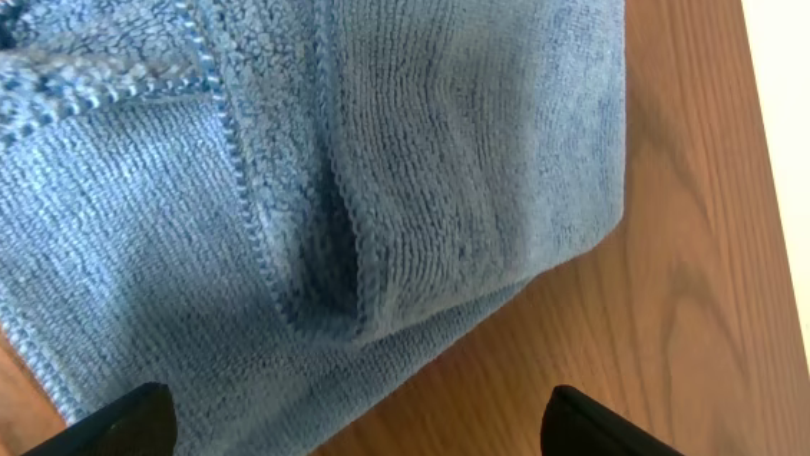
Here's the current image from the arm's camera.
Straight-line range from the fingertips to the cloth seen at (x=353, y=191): 0.04 meters.
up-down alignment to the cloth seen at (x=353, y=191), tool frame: Up: 0.04 meters.
